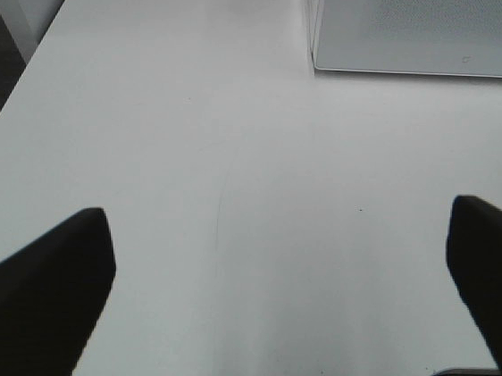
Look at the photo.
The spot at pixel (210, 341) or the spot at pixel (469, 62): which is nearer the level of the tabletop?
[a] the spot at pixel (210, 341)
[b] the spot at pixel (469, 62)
[a]
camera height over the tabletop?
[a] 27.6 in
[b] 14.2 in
[b]
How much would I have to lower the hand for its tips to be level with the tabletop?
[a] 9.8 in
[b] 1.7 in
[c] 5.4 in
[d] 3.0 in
[a]
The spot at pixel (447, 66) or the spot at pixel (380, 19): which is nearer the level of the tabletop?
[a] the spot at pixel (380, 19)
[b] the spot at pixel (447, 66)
[b]
